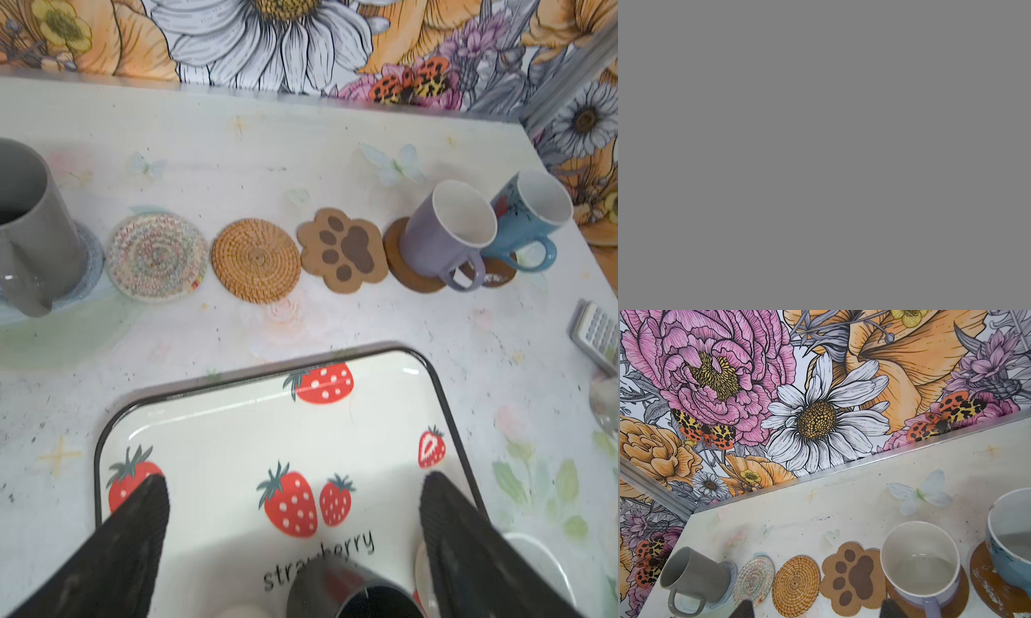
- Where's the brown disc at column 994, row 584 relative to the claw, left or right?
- right
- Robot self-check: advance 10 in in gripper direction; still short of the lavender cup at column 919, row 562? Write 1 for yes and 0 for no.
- 0
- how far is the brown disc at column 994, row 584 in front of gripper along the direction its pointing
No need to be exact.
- around 5 in
